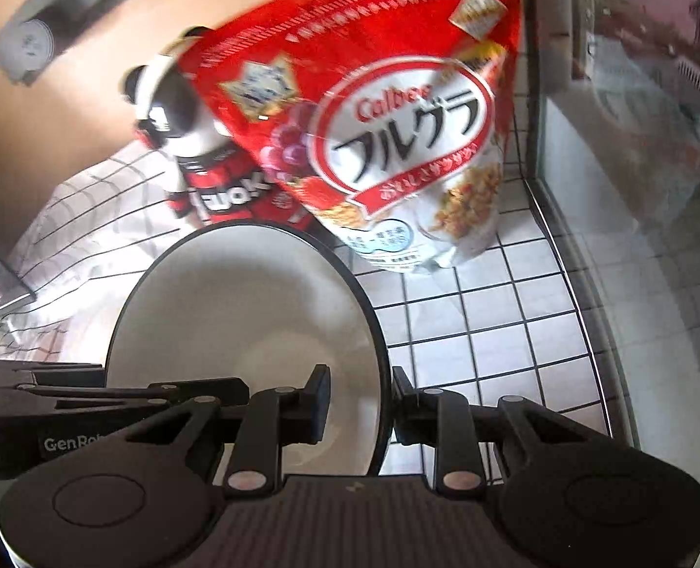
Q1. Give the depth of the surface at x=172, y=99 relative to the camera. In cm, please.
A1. About 19.8cm

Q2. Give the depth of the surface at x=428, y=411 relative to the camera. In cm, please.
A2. About 9.4cm

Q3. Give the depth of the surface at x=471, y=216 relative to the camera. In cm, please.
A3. About 27.3cm

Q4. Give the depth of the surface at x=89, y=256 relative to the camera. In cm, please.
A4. About 42.0cm

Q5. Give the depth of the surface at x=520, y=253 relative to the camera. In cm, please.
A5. About 30.2cm

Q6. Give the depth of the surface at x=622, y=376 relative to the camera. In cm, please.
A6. About 18.0cm

